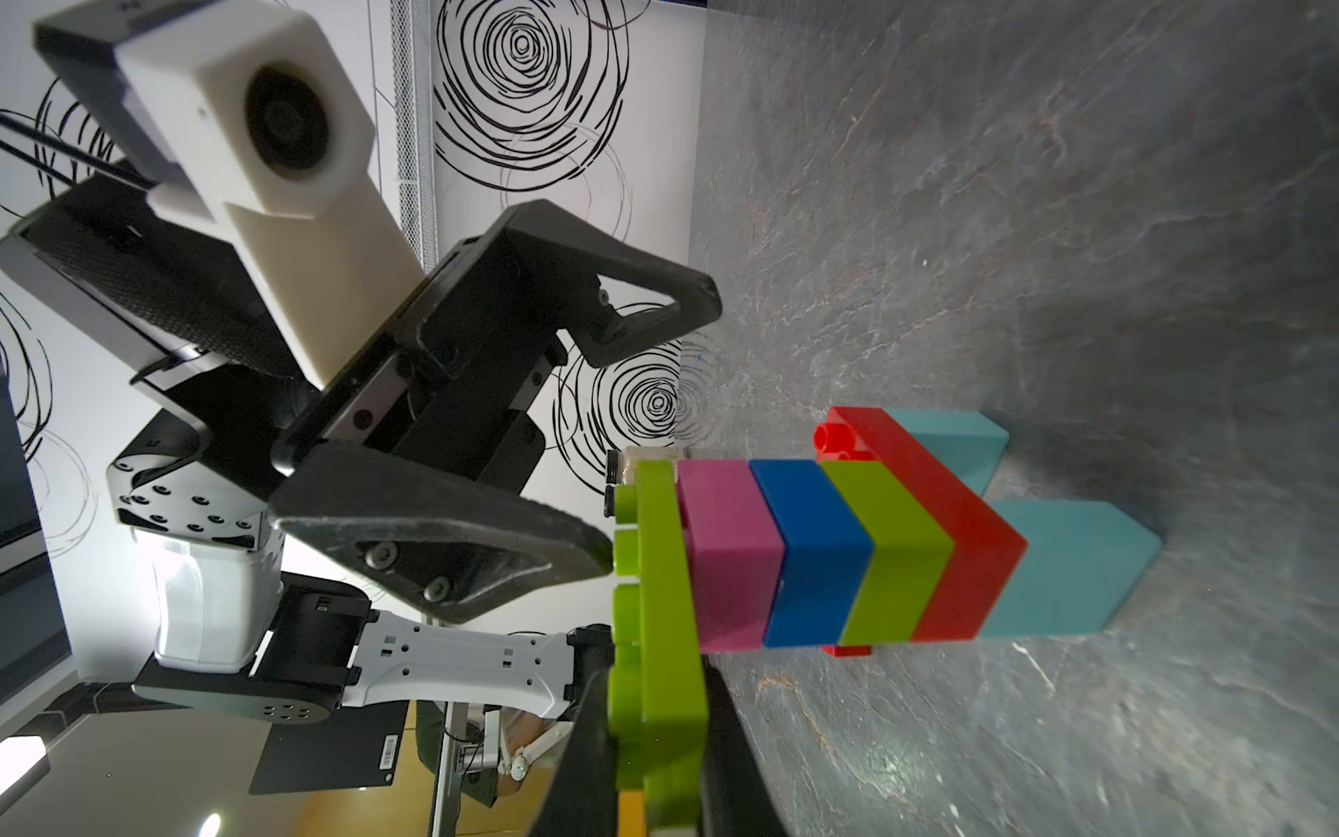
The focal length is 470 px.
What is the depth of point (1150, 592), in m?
0.116
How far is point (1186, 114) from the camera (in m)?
0.112
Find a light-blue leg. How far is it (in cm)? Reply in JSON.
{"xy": [1090, 553], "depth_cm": 11.1}
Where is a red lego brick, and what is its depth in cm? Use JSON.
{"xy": [862, 431], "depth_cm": 15.0}
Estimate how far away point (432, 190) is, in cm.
63.2
